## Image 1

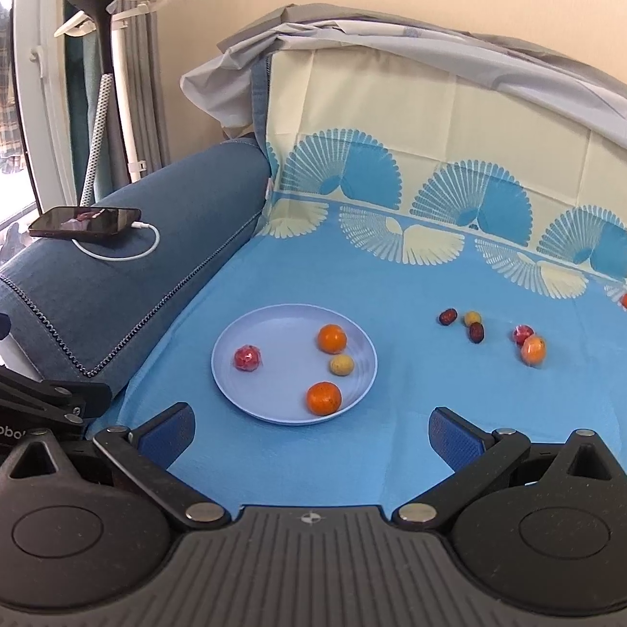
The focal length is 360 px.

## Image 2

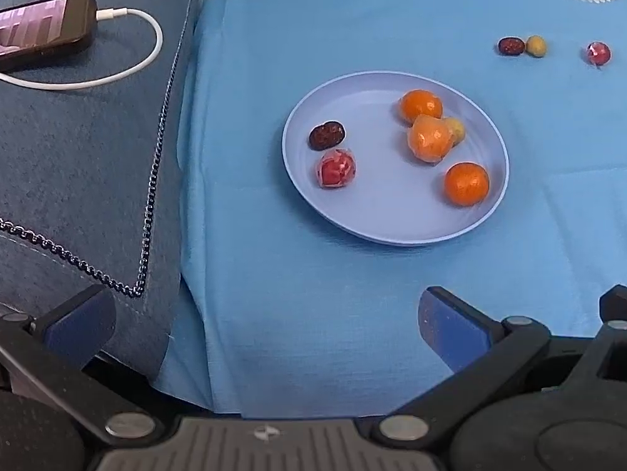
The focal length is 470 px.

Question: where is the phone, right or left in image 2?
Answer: Left

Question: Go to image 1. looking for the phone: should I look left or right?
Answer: Left

